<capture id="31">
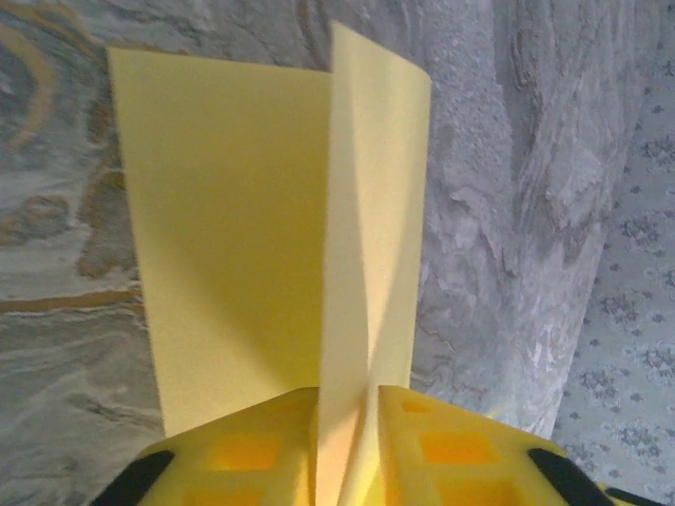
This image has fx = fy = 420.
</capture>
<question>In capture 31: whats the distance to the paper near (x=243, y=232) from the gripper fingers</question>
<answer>4.6 cm.</answer>
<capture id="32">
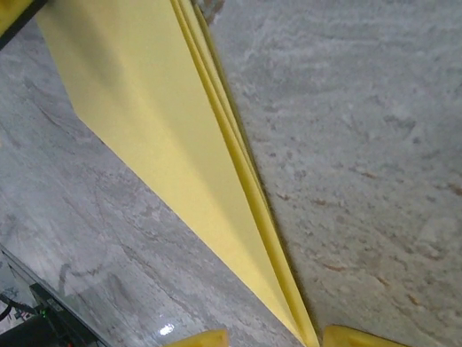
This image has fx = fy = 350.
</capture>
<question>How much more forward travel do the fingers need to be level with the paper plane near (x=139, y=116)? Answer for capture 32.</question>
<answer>4.9 cm.</answer>
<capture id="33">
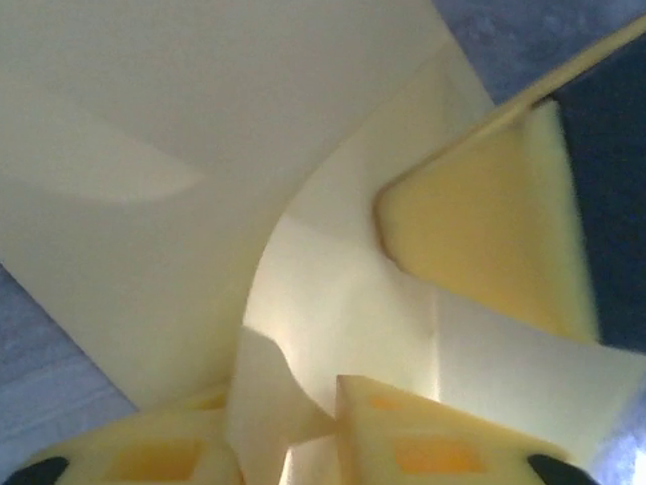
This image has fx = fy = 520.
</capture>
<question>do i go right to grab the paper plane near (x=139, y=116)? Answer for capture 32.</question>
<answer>No.</answer>
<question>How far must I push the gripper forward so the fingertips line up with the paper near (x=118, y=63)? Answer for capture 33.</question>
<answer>2.1 cm.</answer>
